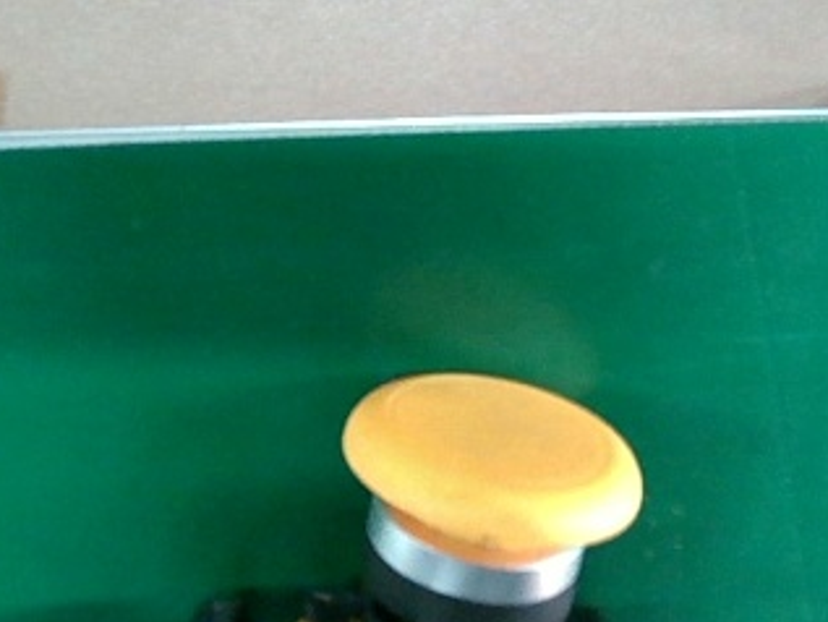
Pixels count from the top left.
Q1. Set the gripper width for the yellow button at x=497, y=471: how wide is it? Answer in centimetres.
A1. 3.6 centimetres.

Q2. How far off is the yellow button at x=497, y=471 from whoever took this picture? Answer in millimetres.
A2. 124 millimetres.

